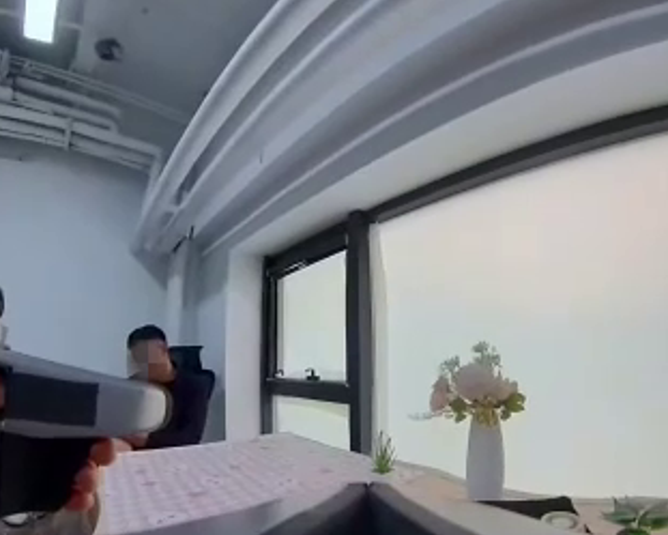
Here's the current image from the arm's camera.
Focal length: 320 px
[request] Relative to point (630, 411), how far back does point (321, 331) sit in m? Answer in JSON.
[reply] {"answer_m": 1.18}
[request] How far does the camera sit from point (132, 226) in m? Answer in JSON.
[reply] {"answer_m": 2.69}
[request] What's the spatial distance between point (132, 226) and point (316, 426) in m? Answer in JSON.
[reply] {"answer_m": 2.32}
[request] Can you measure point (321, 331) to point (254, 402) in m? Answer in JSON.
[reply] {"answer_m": 0.74}
